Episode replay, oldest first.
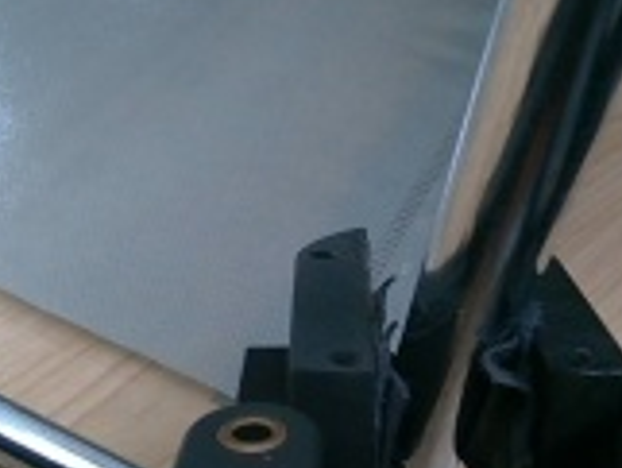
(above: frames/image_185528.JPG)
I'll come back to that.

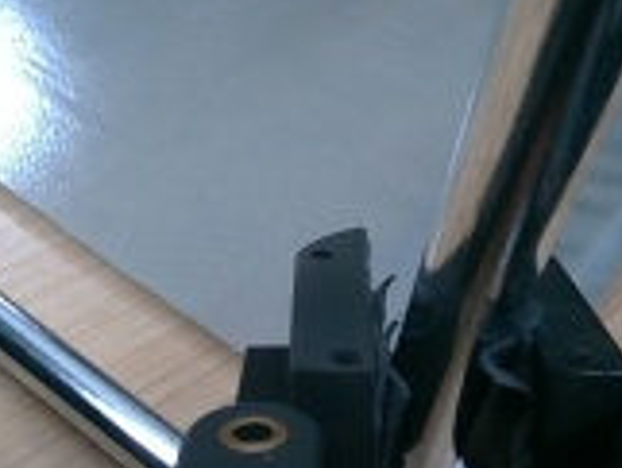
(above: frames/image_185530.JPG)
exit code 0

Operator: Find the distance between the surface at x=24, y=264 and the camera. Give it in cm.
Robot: 16.5
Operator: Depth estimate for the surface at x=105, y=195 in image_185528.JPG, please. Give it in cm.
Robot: 18.4
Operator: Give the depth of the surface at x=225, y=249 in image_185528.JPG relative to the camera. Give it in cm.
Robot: 17.7
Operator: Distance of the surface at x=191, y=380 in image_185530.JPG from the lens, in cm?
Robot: 15.0
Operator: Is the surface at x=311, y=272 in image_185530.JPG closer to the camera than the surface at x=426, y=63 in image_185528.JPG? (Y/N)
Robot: Y
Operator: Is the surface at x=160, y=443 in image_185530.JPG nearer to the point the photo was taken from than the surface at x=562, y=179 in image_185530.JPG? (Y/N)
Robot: N
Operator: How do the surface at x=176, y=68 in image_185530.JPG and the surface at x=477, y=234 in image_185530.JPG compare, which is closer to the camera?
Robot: surface at x=477, y=234 in image_185530.JPG
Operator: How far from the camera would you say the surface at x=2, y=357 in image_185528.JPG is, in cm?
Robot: 15.0
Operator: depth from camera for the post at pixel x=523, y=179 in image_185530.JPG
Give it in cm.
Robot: 7.7
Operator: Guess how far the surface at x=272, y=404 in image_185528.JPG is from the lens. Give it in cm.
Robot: 7.7
